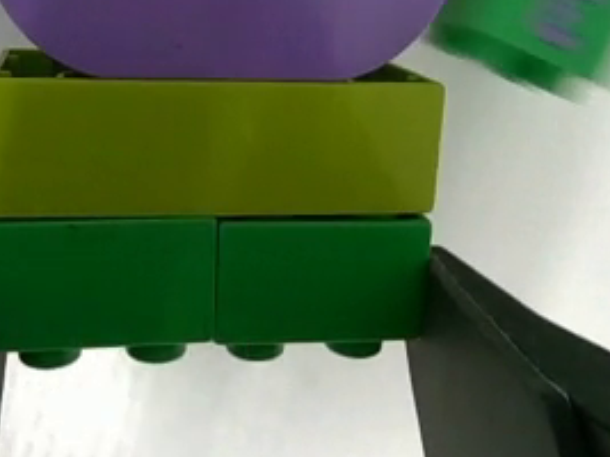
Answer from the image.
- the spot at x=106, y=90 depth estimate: 11.5 centimetres
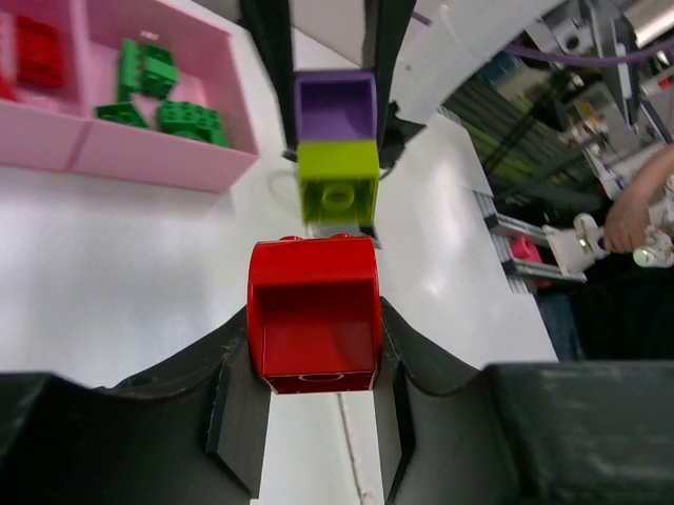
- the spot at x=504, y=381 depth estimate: 3.7 centimetres
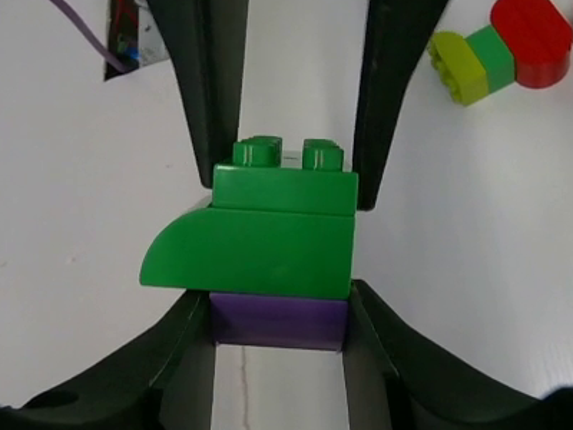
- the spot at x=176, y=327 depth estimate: 10.9 centimetres
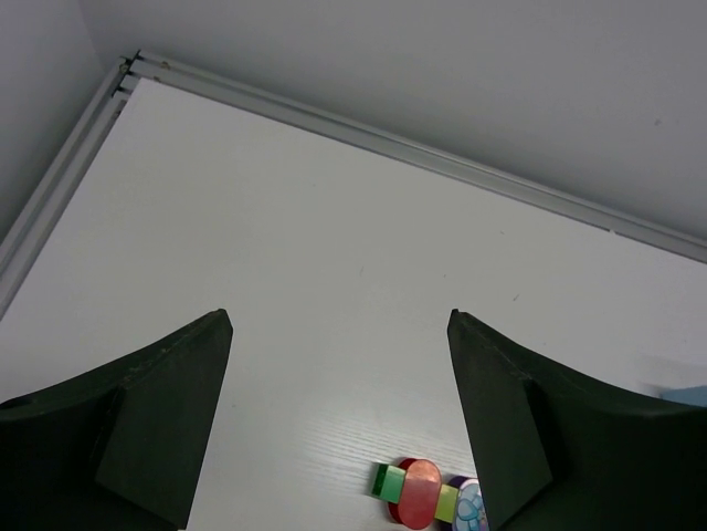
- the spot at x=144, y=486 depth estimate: 9.0 centimetres
